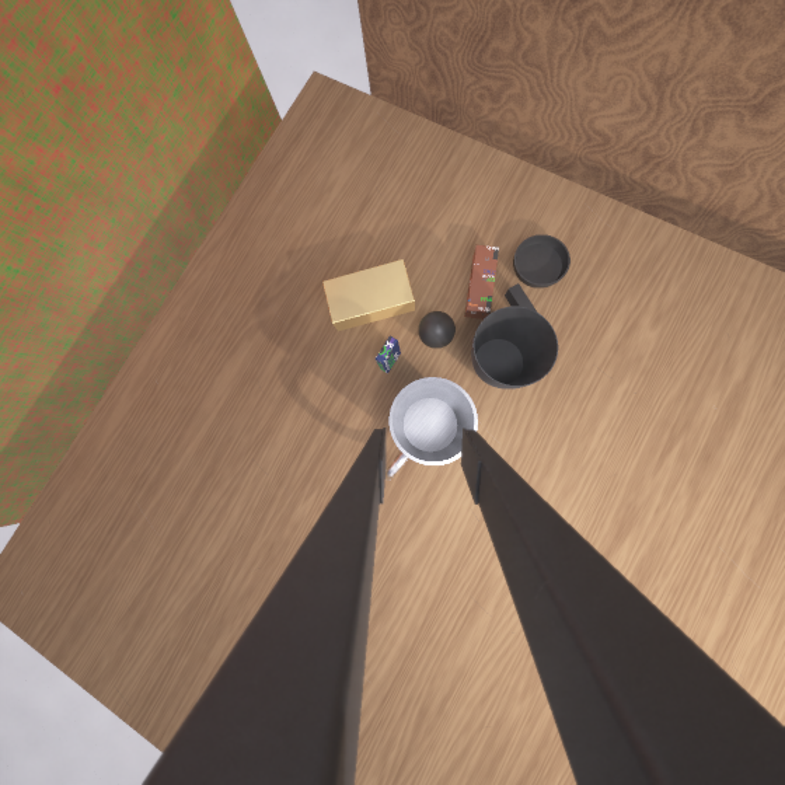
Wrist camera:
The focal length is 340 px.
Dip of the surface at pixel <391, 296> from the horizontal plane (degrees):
0
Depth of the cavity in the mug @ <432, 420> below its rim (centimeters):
9
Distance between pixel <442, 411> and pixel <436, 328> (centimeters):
10
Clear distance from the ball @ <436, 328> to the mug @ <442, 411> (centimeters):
5
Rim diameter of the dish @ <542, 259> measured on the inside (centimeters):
6
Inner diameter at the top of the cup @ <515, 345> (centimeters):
8
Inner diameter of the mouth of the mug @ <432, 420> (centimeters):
7
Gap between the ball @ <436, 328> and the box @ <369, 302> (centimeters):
2
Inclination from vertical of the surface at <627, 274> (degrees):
90
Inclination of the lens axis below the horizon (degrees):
81
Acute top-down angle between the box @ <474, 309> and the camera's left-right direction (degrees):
80
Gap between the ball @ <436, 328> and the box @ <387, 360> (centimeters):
3
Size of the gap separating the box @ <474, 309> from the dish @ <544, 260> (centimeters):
2
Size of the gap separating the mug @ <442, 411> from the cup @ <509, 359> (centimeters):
3
